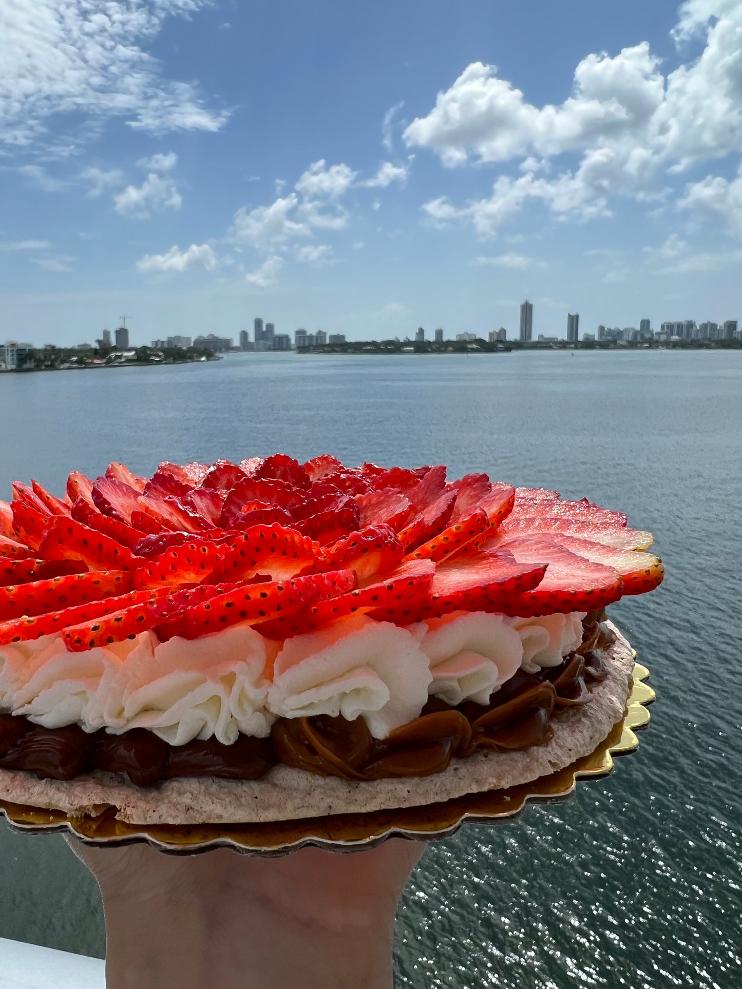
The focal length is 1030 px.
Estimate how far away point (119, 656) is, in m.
0.213
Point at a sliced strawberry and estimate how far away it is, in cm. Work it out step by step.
Position in the image: (260, 603)
Edge pixels: (68, 647), (353, 578)
Apparent span = sqrt((353 - 68)^2 + (647 - 578)^2) = 293 px
True span: about 5.7 cm
Depth = focal length * true span / apparent span = 1030 * 5.7 / 293 = 20.0 cm
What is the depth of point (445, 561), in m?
0.234
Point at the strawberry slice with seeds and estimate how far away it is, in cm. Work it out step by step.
Position in the image: (357, 601)
Edge pixels: (262, 635), (434, 571)
Apparent span = sqrt((434 - 262)^2 + (635 - 571)^2) = 184 px
True span: about 3.6 cm
Depth = focal length * true span / apparent span = 1030 * 3.6 / 184 = 20.2 cm
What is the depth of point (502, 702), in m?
0.218
